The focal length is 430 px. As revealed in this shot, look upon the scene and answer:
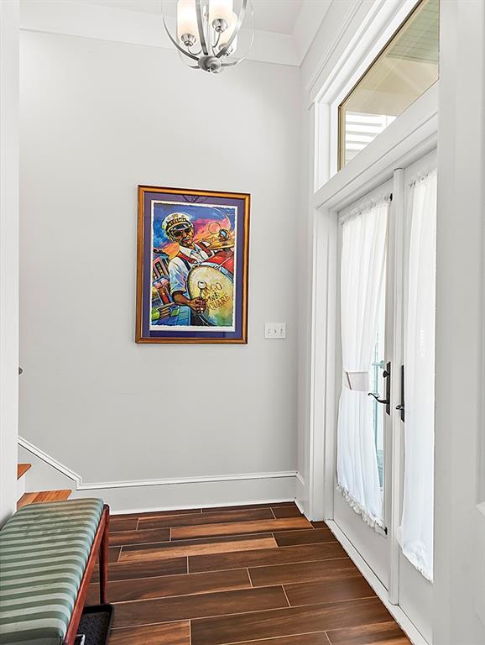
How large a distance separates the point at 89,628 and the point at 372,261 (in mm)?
2049

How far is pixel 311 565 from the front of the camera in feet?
7.18

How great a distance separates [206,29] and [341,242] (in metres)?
1.39

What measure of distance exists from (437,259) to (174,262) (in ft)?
7.20

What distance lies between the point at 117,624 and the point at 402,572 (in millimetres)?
1229

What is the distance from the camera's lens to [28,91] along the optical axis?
2654 mm

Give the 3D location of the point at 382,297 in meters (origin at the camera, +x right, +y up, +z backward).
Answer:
(0.68, 0.12, -2.08)

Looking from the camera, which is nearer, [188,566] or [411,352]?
[411,352]

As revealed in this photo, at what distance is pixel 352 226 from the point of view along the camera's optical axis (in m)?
2.42

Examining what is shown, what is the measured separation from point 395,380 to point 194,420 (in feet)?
4.80

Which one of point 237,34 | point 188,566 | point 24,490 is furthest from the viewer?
point 24,490

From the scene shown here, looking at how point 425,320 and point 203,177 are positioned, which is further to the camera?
point 203,177

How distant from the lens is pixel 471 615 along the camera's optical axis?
2.23 feet

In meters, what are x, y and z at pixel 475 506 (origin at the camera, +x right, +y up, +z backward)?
(0.37, -0.29, -0.67)

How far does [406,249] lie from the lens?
1.87m

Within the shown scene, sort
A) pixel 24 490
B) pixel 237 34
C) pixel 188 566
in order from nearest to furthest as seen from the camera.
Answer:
pixel 237 34
pixel 188 566
pixel 24 490

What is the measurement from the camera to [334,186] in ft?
7.80

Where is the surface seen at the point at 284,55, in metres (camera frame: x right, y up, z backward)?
(0.30, 1.86, -2.97)

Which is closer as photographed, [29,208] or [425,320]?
[425,320]

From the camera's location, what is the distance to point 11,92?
174 cm

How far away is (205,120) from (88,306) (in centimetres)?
147

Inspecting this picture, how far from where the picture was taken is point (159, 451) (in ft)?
9.36

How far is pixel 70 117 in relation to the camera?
2.71 m
